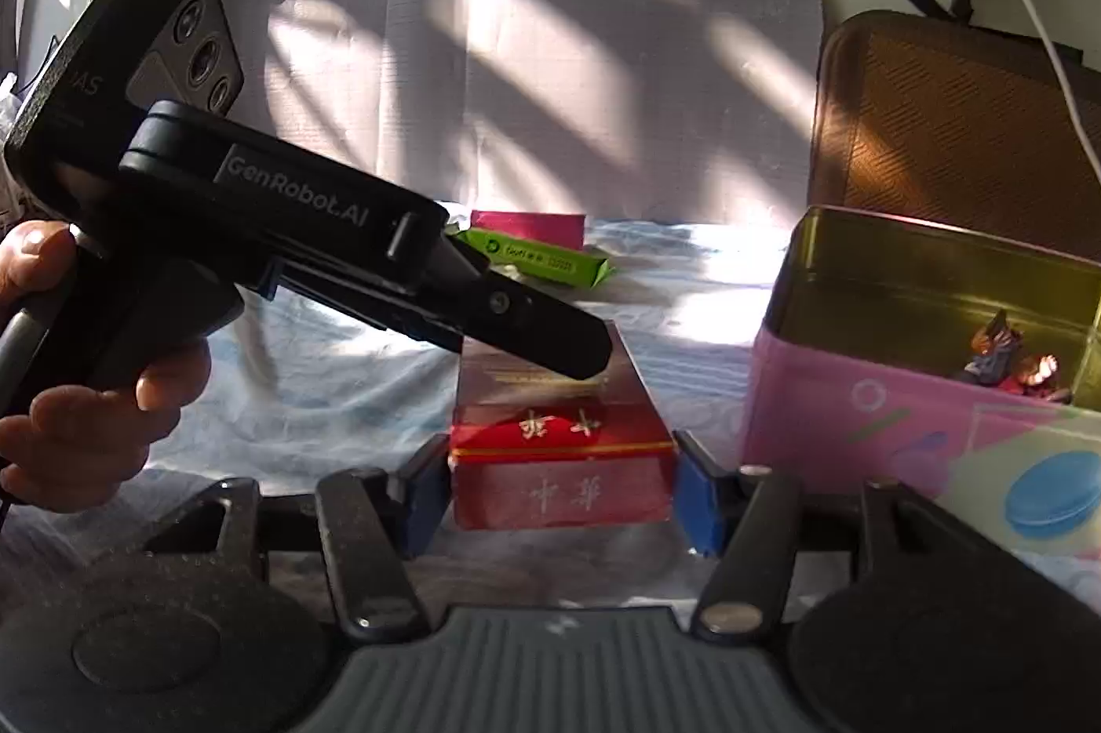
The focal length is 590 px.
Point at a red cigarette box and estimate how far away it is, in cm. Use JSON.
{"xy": [542, 449], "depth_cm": 11.5}
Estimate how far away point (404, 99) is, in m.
0.631
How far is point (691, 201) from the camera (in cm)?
55.9
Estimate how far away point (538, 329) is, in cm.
13.2
